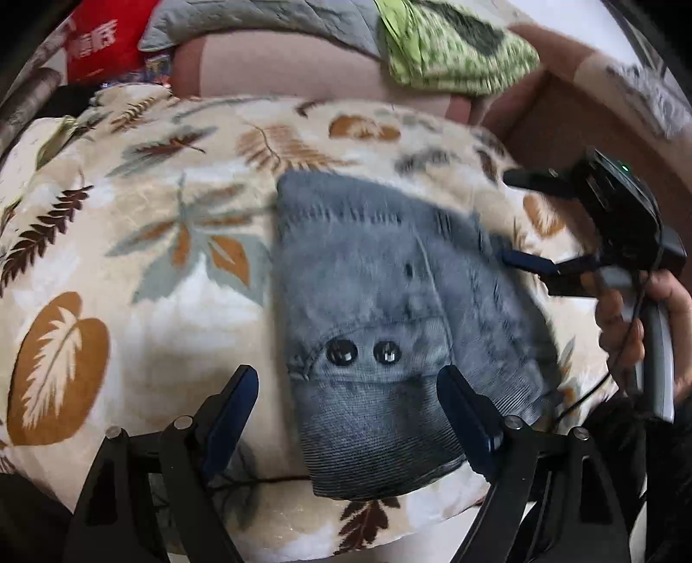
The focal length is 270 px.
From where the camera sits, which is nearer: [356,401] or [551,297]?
[356,401]

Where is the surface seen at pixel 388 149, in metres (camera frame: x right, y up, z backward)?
(0.067, 0.226, -0.357)

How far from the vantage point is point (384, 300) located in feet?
0.48

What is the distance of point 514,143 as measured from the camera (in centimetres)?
60.0

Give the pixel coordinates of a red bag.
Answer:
(103, 43)

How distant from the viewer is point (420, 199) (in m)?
0.21

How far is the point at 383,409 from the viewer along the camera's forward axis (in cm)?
11.6

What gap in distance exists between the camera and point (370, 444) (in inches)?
4.07

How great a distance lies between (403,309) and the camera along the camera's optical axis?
5.67 inches

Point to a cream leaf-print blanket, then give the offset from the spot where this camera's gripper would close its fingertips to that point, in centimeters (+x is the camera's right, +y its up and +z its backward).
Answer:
(143, 269), offset (-15.7, 5.7, -3.3)

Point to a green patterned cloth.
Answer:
[454, 47]

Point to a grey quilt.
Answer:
(268, 17)

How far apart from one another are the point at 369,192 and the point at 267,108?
1.143ft

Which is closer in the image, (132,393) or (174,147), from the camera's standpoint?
(132,393)

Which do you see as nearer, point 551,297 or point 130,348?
point 130,348

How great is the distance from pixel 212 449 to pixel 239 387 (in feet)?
0.10

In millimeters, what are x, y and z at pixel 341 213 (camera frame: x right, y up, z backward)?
(-2, 57, -174)

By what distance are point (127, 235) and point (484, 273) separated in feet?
1.01

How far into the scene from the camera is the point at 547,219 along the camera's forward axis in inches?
14.82

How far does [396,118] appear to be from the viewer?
0.46 metres

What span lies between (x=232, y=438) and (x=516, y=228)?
36.5cm
